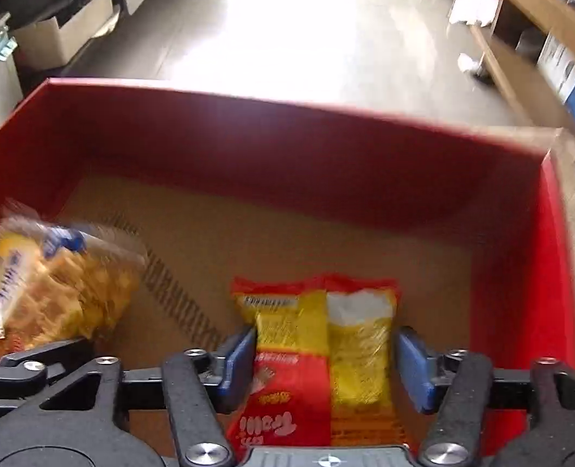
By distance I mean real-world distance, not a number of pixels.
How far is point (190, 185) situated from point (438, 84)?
73.5 centimetres

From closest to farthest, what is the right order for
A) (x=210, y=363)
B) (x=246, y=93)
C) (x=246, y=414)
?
1. (x=210, y=363)
2. (x=246, y=414)
3. (x=246, y=93)

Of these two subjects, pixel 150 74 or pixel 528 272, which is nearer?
pixel 528 272

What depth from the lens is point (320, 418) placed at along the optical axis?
0.440 ft

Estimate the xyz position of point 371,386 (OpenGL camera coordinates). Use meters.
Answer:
(0.030, -0.057, -0.140)

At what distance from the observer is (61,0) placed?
64.7 cm

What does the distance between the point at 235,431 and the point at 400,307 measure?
0.311 feet

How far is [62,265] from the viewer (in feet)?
0.493

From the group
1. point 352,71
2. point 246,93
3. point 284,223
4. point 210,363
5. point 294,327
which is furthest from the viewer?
point 352,71

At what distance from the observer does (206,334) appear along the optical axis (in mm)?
180

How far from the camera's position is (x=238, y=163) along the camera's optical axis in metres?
0.206

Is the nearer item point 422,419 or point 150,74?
point 422,419

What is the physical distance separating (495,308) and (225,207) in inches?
5.81

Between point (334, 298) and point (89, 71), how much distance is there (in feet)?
3.162

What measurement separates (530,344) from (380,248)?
3.67 inches

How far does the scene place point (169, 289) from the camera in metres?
0.194

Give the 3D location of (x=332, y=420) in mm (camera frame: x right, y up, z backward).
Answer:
(15, -67, -134)

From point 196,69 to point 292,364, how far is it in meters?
0.830

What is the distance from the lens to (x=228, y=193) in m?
0.223

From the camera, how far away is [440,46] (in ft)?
2.969

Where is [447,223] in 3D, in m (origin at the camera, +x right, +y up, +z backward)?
(0.080, 0.005, -0.191)

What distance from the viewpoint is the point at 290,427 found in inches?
5.26

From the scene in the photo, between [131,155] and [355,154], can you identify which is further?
[131,155]
